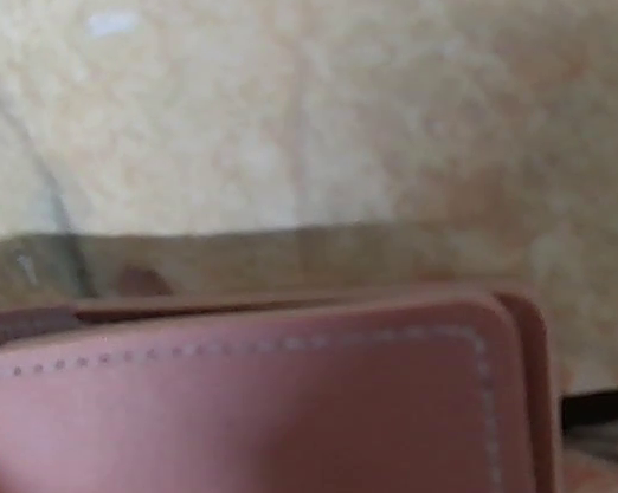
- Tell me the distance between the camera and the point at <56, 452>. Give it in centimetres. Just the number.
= 9.2
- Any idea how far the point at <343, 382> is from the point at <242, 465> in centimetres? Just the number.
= 1.6
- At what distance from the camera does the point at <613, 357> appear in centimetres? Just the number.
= 8.0
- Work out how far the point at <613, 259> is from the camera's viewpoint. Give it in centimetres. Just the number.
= 7.6
